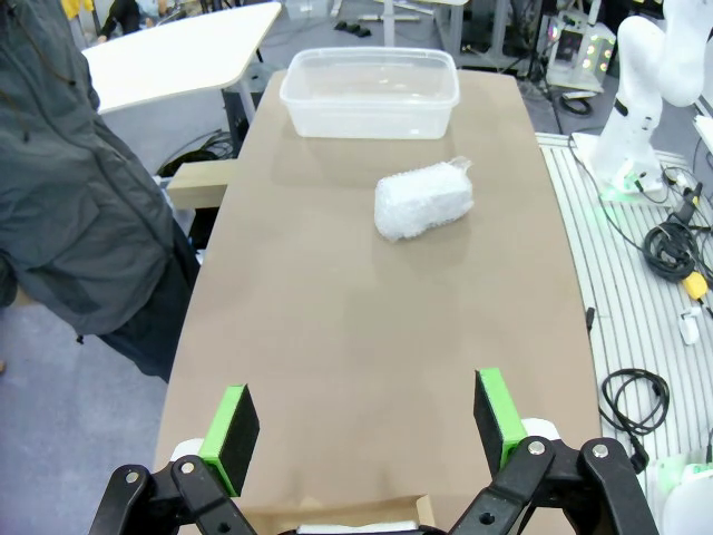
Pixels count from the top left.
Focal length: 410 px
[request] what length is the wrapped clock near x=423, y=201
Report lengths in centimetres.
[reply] around 15.4 cm
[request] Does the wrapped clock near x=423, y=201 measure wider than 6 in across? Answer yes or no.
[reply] no
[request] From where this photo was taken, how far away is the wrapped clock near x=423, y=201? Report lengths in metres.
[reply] around 0.572 m
